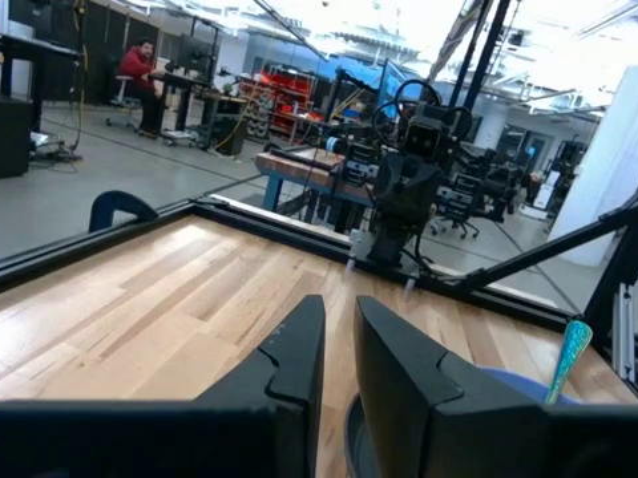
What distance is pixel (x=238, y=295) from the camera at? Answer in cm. about 55.5 cm
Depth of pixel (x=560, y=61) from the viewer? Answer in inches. about 198.9 in
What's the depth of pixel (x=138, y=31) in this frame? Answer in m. about 5.290 m
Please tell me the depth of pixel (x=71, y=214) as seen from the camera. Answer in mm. about 3058 mm
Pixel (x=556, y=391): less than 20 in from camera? yes
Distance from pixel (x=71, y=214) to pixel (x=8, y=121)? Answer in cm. about 90.8 cm
